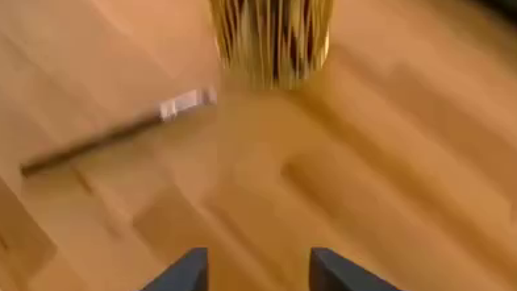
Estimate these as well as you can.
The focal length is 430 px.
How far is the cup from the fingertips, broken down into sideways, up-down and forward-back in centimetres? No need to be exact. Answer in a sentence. Relative to the jaws and in their own frame, the cup is 1 cm right, 7 cm up and 16 cm forward.
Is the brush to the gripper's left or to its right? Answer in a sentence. The side of the gripper that the brush is on is the left.
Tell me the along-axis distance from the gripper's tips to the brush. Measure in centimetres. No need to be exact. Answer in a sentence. Only counting the approach direction, the brush is forward of the fingertip plane by 19 cm.
